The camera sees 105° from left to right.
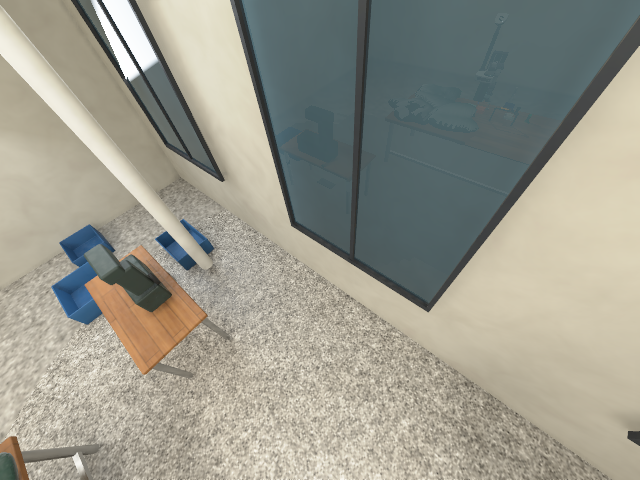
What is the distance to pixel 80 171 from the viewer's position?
11.001ft

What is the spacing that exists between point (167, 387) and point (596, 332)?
3.262 metres

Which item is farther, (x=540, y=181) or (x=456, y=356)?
(x=456, y=356)

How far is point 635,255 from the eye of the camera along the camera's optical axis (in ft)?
2.731

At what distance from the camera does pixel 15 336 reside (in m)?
2.902

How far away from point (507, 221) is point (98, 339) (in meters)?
3.948

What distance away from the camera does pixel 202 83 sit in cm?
188.1

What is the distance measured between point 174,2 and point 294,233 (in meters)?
1.922

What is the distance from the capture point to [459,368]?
227.8 centimetres

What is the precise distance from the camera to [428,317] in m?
2.021

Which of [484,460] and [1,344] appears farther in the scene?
[1,344]

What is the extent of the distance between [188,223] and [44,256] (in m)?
2.132

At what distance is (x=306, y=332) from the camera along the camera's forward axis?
2.666 meters

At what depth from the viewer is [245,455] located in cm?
210.1

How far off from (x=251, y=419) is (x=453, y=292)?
6.837 feet

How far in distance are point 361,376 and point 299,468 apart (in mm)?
876

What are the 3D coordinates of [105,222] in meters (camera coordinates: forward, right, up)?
(3.880, -3.386, 0.276)

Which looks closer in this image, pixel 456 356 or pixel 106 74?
pixel 456 356

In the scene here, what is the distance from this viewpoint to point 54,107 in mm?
1545

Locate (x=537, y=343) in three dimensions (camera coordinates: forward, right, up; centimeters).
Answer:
(140.9, 124.7, -59.3)

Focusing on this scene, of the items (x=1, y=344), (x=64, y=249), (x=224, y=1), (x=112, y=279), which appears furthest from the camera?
(x=64, y=249)

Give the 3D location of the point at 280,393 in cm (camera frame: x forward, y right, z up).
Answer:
(235.0, -37.8, -146.7)

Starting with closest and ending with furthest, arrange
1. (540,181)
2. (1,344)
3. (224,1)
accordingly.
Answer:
(540,181)
(224,1)
(1,344)
